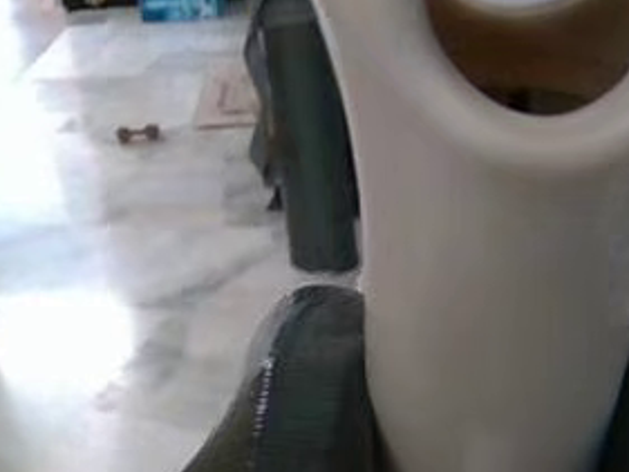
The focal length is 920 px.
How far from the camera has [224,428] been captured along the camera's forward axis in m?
0.085

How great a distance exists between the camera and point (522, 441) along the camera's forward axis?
68 mm

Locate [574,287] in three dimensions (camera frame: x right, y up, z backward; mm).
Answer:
(18, -4, -61)

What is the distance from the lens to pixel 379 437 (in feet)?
0.237

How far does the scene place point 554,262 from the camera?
59 mm

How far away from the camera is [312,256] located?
5.293ft

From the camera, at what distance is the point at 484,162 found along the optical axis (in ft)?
0.185

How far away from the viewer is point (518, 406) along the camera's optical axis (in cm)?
6.6

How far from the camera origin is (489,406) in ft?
0.215

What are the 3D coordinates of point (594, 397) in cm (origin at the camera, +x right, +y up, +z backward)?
(2.2, -1.2, -6.7)

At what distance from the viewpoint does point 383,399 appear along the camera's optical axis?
0.070 meters

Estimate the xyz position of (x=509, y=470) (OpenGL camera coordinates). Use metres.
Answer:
(0.015, -0.019, -0.070)
